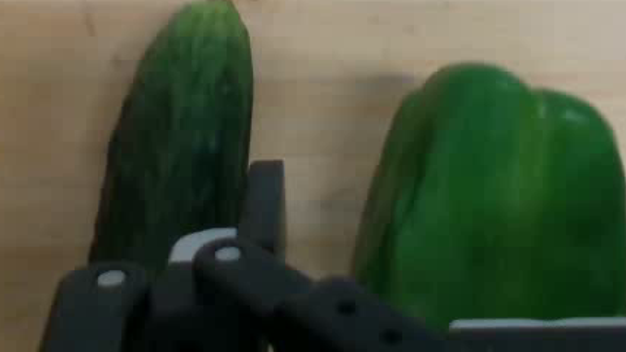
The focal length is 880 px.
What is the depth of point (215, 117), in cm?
23.3
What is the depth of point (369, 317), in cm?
11.1
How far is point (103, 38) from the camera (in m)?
0.265
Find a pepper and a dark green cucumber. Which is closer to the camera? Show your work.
Pepper: at (500, 200), depth ≈ 20.7 cm
Dark green cucumber: at (179, 135), depth ≈ 22.9 cm
Comparison: 20.7 < 22.9
Closer: pepper
